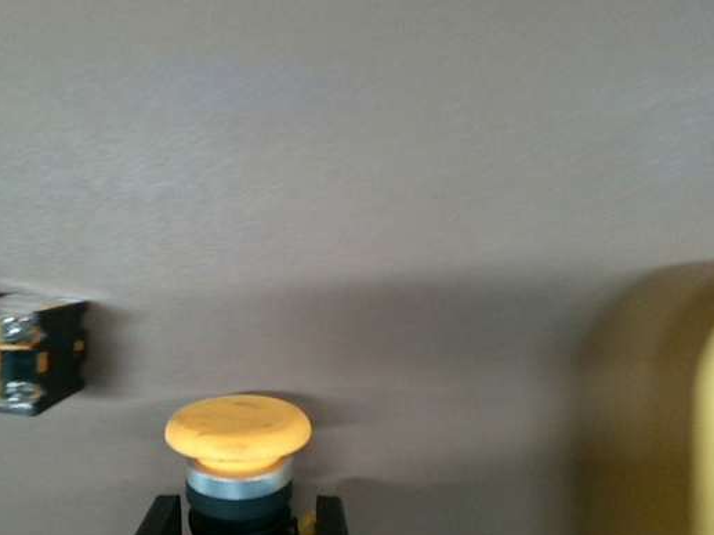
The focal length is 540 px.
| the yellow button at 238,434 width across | 4 centimetres. |
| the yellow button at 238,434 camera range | 14 centimetres. |
